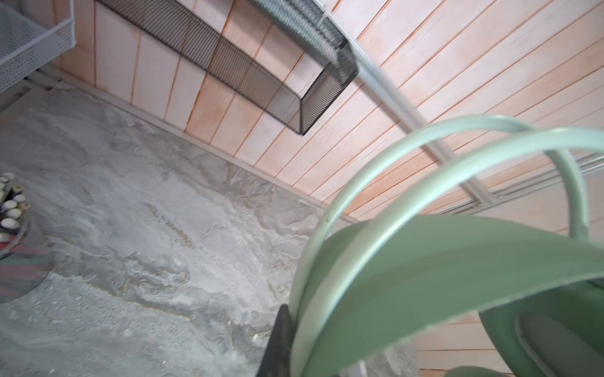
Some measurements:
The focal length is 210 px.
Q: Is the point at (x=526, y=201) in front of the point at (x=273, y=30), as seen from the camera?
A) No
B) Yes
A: A
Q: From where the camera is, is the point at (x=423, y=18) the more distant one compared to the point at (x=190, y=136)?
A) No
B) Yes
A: A
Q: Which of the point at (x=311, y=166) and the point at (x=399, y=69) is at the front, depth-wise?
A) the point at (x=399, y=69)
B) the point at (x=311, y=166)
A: A
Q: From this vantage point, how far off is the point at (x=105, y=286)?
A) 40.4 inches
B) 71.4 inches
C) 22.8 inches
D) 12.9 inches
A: D
